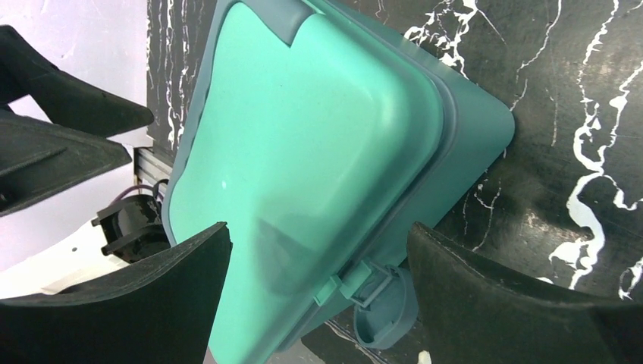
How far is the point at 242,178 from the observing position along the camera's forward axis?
181 mm

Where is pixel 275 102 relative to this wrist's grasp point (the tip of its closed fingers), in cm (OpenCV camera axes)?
(-2.0, -5.9, 0.9)

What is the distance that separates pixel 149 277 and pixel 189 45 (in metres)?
0.529

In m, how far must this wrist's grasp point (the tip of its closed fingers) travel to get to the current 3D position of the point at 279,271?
0.036

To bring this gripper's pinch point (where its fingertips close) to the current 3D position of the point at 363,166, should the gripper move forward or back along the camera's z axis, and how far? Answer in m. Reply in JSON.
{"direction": "back", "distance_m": 0.024}

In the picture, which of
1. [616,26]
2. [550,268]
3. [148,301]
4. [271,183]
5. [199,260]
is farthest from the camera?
[550,268]

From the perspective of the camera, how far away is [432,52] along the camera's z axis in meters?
0.262

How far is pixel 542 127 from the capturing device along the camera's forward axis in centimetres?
21.8

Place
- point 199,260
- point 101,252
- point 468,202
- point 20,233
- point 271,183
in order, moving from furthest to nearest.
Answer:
1. point 20,233
2. point 101,252
3. point 468,202
4. point 271,183
5. point 199,260

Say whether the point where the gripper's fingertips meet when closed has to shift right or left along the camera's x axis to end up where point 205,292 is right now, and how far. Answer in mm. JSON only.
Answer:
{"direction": "left", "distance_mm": 39}

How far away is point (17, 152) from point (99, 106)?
94 millimetres

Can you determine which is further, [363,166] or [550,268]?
[550,268]

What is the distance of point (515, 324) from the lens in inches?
2.56

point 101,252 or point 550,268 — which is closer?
point 550,268

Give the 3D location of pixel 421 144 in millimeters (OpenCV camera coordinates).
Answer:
(37, -15, 121)

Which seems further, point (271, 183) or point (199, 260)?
point (271, 183)

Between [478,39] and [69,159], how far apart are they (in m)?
0.289

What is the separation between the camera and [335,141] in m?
0.133

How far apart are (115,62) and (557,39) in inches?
27.88

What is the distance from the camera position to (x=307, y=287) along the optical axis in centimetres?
15.9

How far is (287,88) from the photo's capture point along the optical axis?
0.495ft

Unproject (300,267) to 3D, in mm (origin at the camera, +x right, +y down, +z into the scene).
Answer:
(-10, 39, 156)

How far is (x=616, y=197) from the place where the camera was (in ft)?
0.644

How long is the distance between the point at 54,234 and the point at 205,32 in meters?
0.512

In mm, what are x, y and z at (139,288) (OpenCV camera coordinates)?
(-42, 24, 75)

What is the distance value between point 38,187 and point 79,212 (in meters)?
0.567

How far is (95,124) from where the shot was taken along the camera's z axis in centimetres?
28.0
